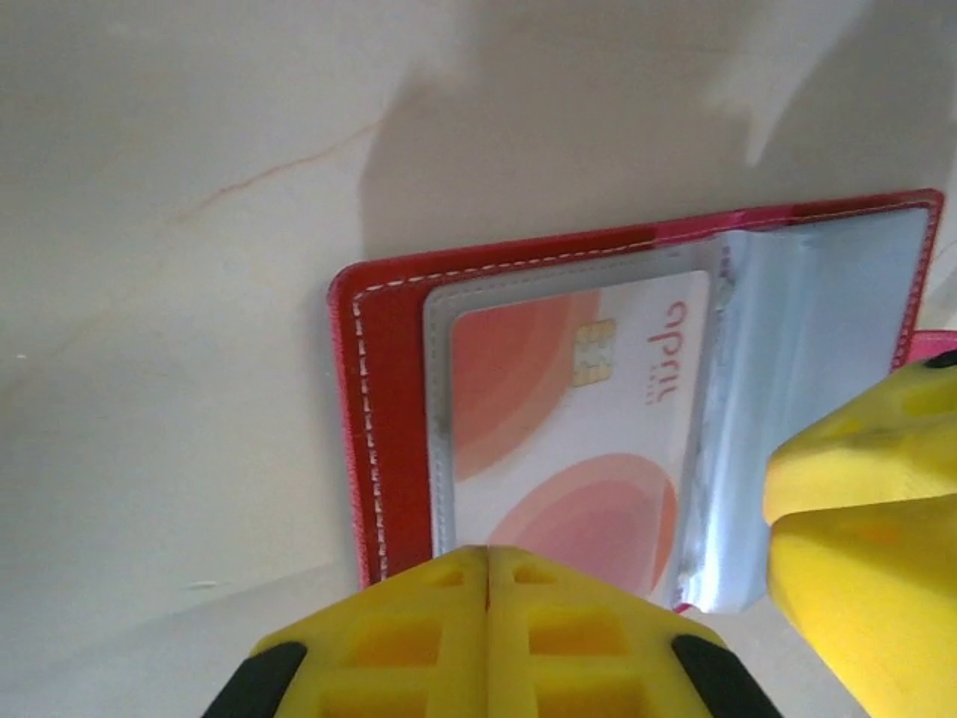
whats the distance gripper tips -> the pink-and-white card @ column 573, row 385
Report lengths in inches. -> That's about 1.4 in.
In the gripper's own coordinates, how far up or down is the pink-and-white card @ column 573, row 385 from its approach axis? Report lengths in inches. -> The TCP, moving up or down in the gripper's own frame to center on the pink-and-white card @ column 573, row 385, needs to go 0.9 in up.
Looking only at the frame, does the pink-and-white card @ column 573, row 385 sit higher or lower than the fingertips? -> The pink-and-white card @ column 573, row 385 is higher in the frame.
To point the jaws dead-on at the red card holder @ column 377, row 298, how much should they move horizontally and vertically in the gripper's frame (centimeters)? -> To center the red card holder @ column 377, row 298 on the tool axis, the gripper moves 1.6 cm left and 4.4 cm up.
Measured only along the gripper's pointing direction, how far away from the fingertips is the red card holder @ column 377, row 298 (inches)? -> About 0.3 in.
